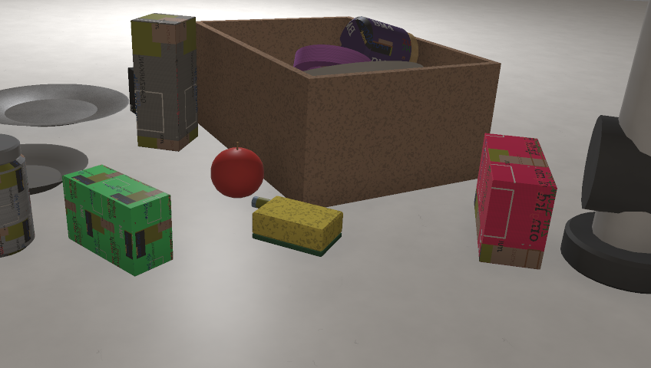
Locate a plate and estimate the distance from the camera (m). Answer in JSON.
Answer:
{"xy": [58, 104], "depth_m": 1.175}

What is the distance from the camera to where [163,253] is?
688 millimetres

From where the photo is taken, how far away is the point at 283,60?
3.860ft

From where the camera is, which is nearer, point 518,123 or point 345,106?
point 345,106

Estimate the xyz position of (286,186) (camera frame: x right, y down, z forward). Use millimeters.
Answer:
(-50, 3, 860)

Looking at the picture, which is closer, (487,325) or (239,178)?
(487,325)

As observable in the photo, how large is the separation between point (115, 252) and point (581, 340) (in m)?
0.461

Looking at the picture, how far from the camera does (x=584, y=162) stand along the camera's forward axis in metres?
1.060

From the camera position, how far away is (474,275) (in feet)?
2.319

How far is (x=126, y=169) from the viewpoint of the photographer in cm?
92.5

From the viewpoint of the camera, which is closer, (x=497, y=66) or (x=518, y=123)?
(x=497, y=66)

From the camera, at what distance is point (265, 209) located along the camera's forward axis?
752 mm

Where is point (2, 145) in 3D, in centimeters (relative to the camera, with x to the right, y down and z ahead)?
(-32.4, -3.9, 66.4)

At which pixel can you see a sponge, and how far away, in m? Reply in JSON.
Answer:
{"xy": [297, 225], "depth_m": 0.723}

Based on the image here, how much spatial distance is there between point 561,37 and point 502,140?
152.0cm

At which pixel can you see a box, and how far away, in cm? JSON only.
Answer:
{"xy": [513, 202], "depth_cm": 70.2}

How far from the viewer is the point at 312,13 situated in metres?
2.362

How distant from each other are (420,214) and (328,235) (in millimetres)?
163

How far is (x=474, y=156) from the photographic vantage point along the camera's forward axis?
947 mm

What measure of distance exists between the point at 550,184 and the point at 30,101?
0.918 metres
